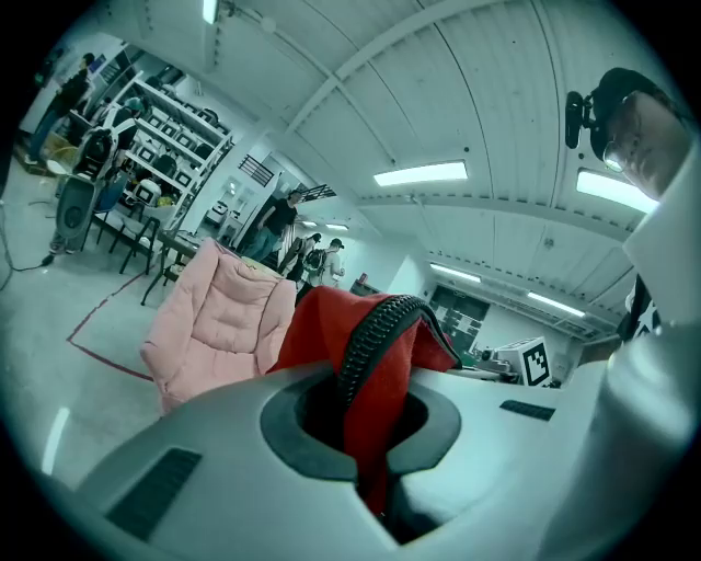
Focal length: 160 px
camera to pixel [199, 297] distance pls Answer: The camera is 0.7m from pixel [199, 297].
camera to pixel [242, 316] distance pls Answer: The camera is 0.8m from pixel [242, 316].
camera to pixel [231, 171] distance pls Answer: The camera is 2.0m from pixel [231, 171].
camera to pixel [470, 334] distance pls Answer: The camera is 4.3m from pixel [470, 334].
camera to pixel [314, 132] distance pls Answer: The camera is 2.2m from pixel [314, 132].
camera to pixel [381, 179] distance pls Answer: The camera is 2.1m from pixel [381, 179].
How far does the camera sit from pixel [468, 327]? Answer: I'd estimate 4.4m.
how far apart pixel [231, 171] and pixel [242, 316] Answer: I'd say 2.6m.
